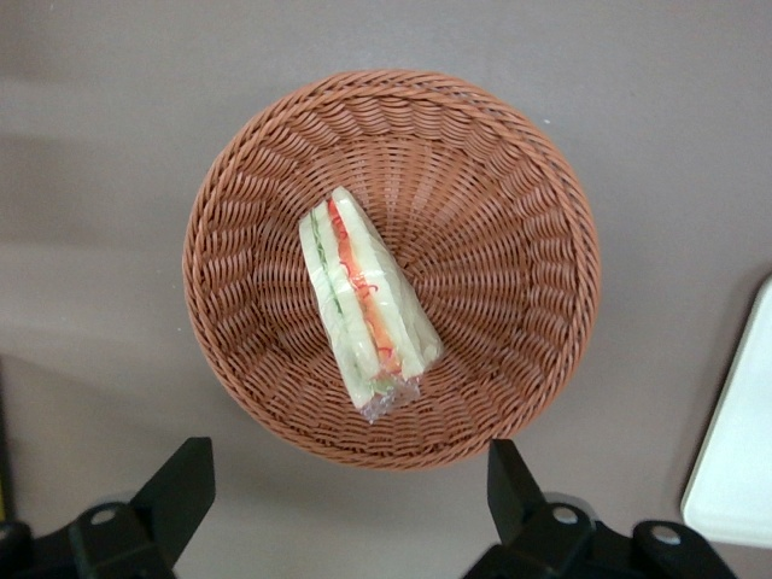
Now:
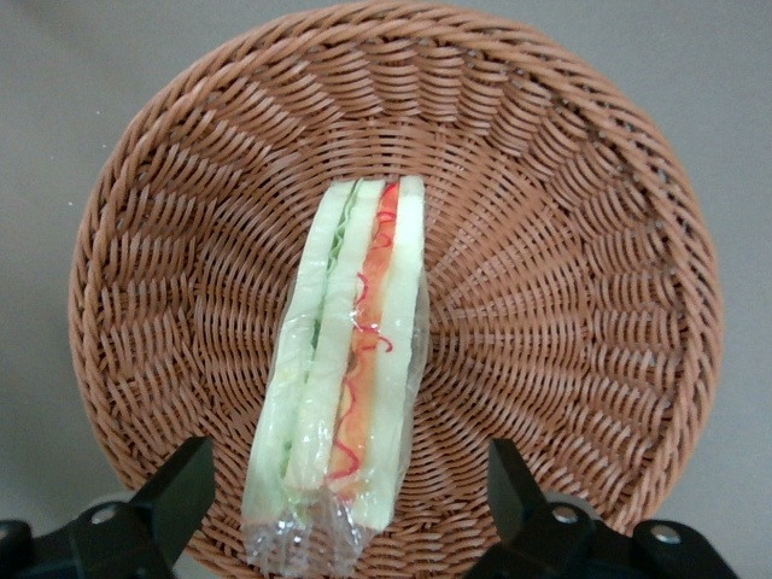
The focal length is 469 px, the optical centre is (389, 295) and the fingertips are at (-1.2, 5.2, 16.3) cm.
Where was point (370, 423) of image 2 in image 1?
[386, 329]
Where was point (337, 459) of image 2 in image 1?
[381, 355]
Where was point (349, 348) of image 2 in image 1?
[357, 301]
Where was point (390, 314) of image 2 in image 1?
[367, 271]
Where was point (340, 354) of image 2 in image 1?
[355, 307]
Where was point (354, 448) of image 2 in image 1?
[385, 345]
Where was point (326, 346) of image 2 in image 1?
[346, 308]
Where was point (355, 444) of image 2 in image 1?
[384, 343]
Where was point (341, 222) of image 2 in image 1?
[317, 240]
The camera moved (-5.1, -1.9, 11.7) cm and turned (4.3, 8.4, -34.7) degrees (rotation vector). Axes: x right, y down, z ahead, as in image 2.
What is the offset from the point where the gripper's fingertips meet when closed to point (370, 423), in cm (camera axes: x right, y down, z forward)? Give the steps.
Same point in image 1: (386, 329)
Lens distortion: small
Without the rotation = (386, 329) rotated by (-4.3, -8.4, 34.7) degrees = (291, 335)
Disparity in y = 335 − 423 = -88 px
Pixels from centre = 335 − 295 = 40 px
Depth = (focal length × move down − pixels from centre × move ahead) ÷ disparity = (469 × (-1.9) − 40 × 11.7) ÷ (-88) = (-891.1 − 468) ÷ (-88) = -1359.1 ÷ (-88) = 15.4 cm
Right of the camera = (x − centre x) × depth ÷ focal length = (370 − 389) × 15.4 ÷ 469 = -0.6 cm
Down from the camera = (y − centre y) × depth ÷ focal length = (423 − 295) × 15.4 ÷ 469 = 4.2 cm
Offset = (right, down, depth) − fingertips = (-0.6, 4.2, 15.4) − (-1.2, 5.2, 16.3) = (0.6, -1.0, -0.9) cm
Between the fingers? maybe
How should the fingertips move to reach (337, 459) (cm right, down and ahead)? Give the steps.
Same point in image 1: (381, 355)
Lens distortion: small
Without the rotation = (381, 355) rotated by (-4.3, -8.4, 34.7) degrees = (271, 354)
Disparity in y = 354 − 459 = -105 px
Pixels from centre = 354 − 295 = 59 px
Depth = (focal length × move down − pixels from centre × move ahead) ÷ disparity = (469 × (-1.9) − 59 × 11.7) ÷ (-105) = (-891.1 − 690.3) ÷ (-105) = -1581.4 ÷ (-105) = 15.1 cm
Right of the camera = (x − centre x) × depth ÷ focal length = (337 − 389) × 15.1 ÷ 469 = -1.7 cm
Down from the camera = (y − centre y) × depth ÷ focal length = (459 − 295) × 15.1 ÷ 469 = 5.3 cm
Offset = (right, down, depth) − fingertips = (-1.7, 5.3, 15.1) − (-1.2, 5.2, 16.3) = (-0.5, 0.1, -1.2) cm
Between the fingers? yes
